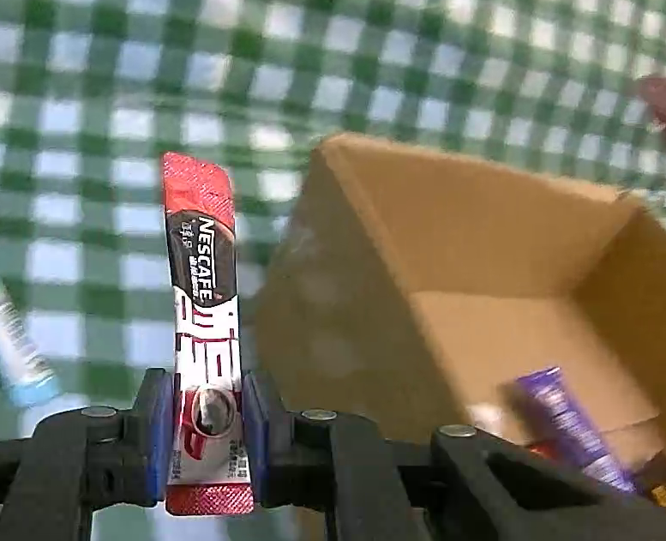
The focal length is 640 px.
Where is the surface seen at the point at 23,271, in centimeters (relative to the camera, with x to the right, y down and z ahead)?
(-18.5, 0.2, 35.3)

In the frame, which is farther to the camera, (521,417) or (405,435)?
(521,417)

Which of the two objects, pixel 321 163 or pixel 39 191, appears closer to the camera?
pixel 321 163

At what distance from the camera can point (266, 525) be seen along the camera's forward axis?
0.966 ft

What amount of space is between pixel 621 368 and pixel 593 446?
142 mm

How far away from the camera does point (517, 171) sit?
0.397 meters

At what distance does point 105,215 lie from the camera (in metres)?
0.425

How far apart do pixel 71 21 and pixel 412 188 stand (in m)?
0.315

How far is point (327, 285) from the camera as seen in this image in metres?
0.310

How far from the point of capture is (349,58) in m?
0.580

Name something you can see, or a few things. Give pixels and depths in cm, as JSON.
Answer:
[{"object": "Nescafe stick", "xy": [205, 309], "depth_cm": 15.8}]

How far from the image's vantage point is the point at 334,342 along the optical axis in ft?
0.976

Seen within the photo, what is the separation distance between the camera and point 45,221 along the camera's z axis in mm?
394

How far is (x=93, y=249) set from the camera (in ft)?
1.283

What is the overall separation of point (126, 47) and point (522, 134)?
445mm

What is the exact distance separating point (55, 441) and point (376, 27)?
21.95 inches

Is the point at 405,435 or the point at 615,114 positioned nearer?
the point at 405,435

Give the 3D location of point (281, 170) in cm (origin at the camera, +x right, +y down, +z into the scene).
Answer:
(-4.4, -8.6, 54.5)
